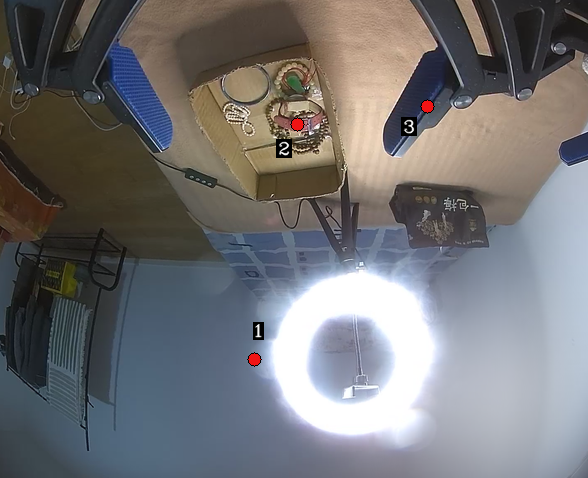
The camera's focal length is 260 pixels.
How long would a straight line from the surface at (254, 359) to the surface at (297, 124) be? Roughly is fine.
~62 in

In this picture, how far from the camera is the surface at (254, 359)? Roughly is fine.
~61 in

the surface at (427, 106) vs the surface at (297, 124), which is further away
the surface at (297, 124)

